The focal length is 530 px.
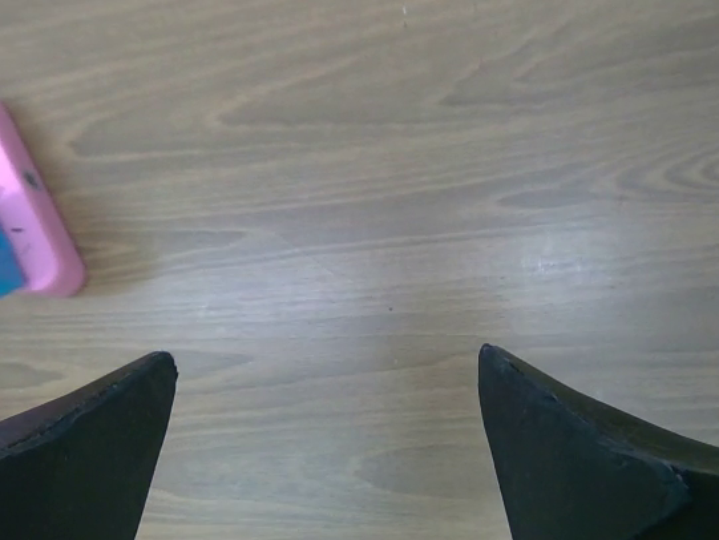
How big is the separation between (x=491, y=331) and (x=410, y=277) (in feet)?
0.170

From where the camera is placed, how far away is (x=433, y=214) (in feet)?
0.949

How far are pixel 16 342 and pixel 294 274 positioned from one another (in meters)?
0.200

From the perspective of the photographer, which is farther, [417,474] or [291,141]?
[291,141]

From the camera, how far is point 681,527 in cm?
5.9

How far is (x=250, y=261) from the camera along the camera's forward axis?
30.9cm

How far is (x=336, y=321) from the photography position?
0.296 metres

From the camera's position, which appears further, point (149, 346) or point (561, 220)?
point (149, 346)

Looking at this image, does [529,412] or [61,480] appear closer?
[61,480]

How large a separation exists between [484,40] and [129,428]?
265mm

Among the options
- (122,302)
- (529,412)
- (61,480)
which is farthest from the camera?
(122,302)

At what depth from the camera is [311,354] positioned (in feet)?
0.978

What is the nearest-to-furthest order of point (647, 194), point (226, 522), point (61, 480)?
point (61, 480) < point (647, 194) < point (226, 522)

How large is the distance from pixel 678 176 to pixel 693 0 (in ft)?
0.287

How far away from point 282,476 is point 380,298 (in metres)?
0.118

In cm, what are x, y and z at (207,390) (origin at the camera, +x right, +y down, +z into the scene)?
(-9.1, 7.2, 30.9)

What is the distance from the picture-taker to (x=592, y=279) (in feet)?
0.888

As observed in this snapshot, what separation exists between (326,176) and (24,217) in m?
0.185

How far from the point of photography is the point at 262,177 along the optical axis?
0.311 meters

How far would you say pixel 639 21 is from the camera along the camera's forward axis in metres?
0.274

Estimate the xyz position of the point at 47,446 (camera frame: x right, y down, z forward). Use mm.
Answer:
(-51, 29, 83)

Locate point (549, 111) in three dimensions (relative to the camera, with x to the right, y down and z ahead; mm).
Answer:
(99, -83, 280)

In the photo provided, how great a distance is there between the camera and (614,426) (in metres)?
0.088
